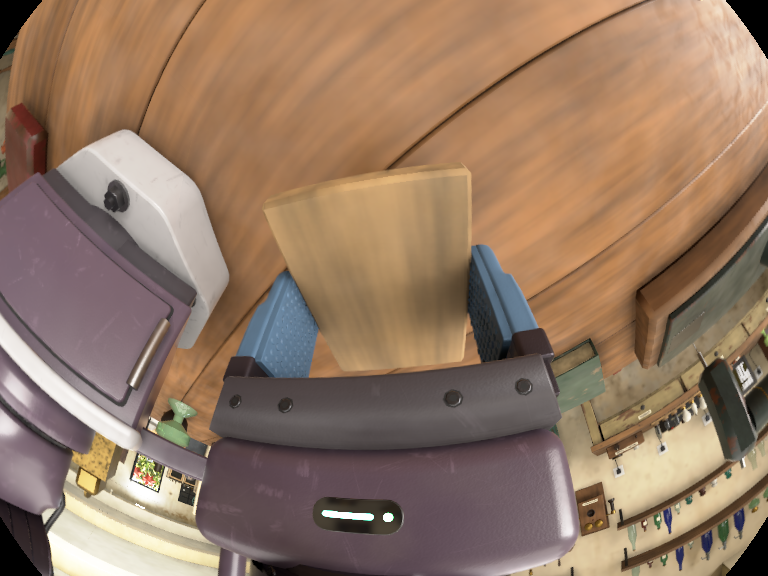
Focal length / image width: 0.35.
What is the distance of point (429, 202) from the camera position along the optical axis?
0.301 feet

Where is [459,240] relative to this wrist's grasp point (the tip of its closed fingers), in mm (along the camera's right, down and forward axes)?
(29, -19, -29)

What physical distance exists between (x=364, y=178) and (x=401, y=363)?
113 mm

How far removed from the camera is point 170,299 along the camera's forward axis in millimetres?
147

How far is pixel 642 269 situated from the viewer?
0.207 meters

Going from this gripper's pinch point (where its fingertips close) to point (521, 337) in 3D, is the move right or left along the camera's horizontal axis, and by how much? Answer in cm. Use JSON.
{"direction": "right", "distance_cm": 4.0}

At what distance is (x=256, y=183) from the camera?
0.548 ft

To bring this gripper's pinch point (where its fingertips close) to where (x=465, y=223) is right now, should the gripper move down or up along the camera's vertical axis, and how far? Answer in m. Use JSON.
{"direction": "up", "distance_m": 0.024}

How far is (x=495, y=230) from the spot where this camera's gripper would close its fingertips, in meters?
0.112

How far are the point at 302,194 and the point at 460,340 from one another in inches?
4.37

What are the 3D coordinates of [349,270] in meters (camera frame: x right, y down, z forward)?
(-0.015, -0.007, 0.113)

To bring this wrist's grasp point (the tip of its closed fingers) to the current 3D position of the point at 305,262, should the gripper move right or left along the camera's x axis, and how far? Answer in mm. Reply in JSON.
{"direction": "left", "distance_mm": 34}

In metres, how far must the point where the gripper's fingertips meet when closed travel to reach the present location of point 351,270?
0.024

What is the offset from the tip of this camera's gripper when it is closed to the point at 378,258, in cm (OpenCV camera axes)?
(-0.3, -1.2, -2.2)

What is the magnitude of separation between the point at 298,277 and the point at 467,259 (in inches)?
2.91

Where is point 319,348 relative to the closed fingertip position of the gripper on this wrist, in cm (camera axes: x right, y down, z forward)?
(-7.4, 6.9, 16.6)

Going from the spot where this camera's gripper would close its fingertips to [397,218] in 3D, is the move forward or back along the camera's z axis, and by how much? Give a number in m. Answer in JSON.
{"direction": "back", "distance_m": 0.035}

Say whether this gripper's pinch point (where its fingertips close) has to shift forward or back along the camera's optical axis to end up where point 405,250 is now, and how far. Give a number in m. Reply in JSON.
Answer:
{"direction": "back", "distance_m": 0.025}

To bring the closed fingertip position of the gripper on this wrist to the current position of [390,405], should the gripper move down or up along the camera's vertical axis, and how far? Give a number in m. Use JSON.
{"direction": "down", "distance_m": 0.028}

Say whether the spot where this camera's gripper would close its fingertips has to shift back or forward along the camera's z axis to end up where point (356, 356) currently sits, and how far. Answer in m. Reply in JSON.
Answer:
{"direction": "forward", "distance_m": 0.026}
